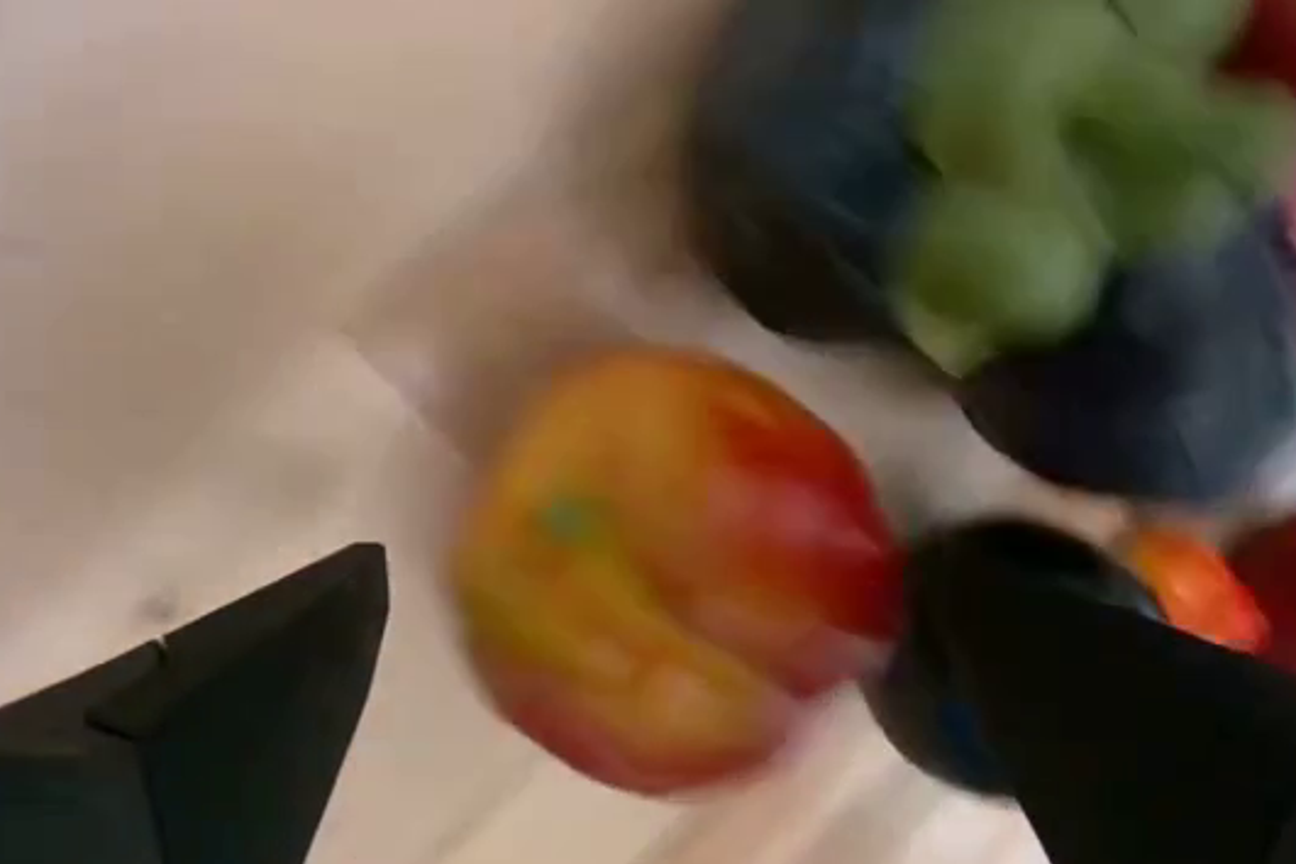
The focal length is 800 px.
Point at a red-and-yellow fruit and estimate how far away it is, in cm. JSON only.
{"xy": [662, 574], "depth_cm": 10.0}
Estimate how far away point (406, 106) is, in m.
0.109
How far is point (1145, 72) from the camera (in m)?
0.078
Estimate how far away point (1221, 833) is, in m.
0.065
